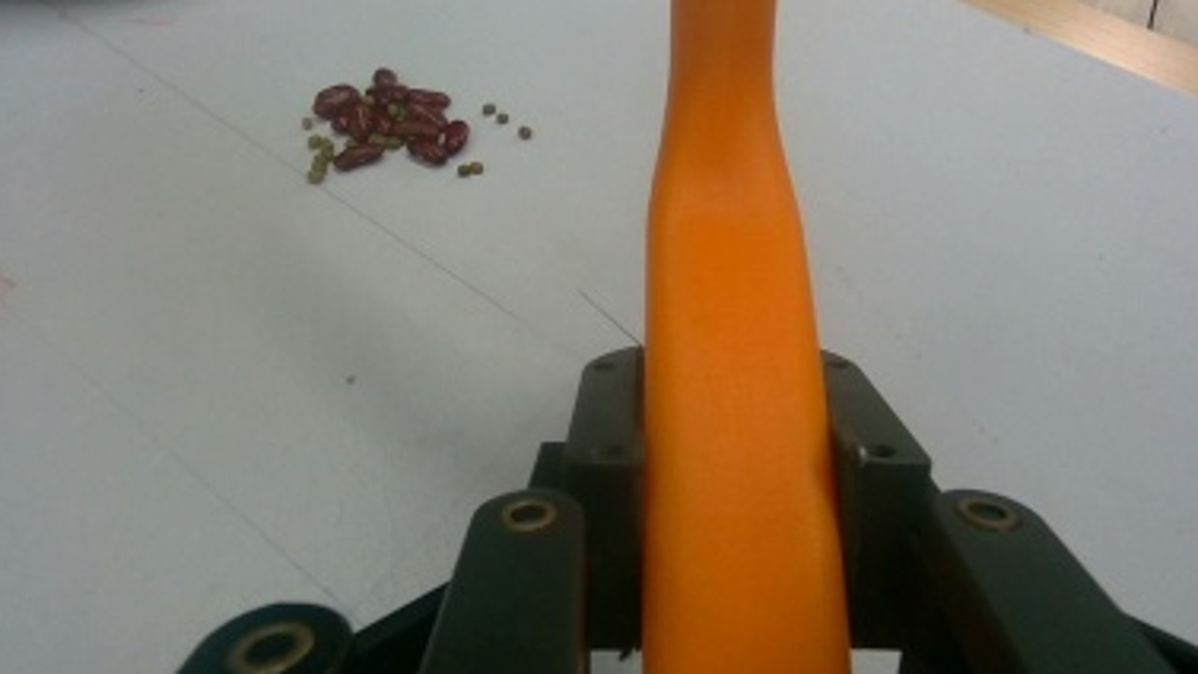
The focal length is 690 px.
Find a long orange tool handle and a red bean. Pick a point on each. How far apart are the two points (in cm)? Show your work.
Long orange tool handle: pixel (745, 596), depth ≈ 7.4 cm
Red bean: pixel (360, 154), depth ≈ 24.7 cm
Difference in the image plane ≈ 15.3 cm
Depth difference = 24.7 - 7.4 = 17.3 cm
Straight-line distance = √(difference in the image plane² + depth difference²) = √(15.3² + 17.3²) = 23.1 cm
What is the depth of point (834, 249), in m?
0.250
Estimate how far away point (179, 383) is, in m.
0.196
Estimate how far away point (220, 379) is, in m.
0.198
